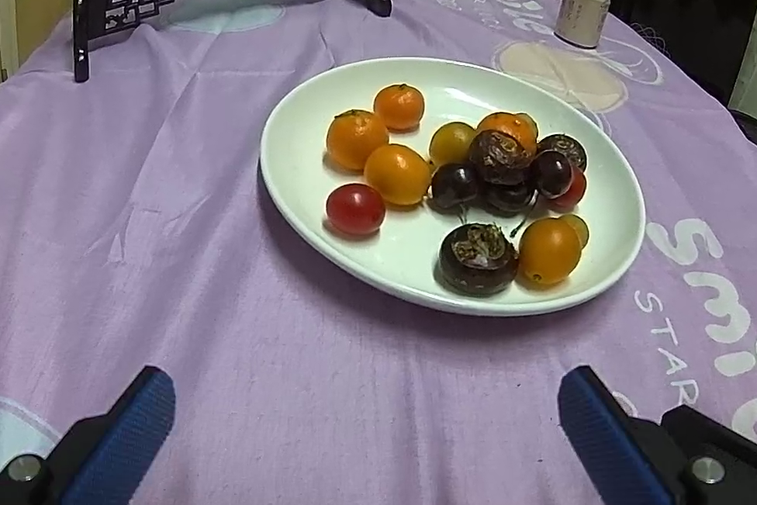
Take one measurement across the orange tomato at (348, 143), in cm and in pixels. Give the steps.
Real span ≈ 4.0 cm
Endpoints: (333, 160), (375, 114)
Span in pixels = √((375 − 333)² + (160 − 114)²) = 62 px
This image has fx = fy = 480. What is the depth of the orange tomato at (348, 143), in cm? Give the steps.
Depth = focal length × real span ÷ span in pixels = 480 × 4.0 ÷ 62 = 31.0 cm
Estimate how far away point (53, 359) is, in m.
0.201
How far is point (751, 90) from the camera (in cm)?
124.1
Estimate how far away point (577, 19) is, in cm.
54.0
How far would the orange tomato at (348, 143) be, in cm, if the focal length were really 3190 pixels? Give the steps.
Depth = focal length × real span ÷ span in pixels = 3190 × 4.0 ÷ 62 = 205.8 cm
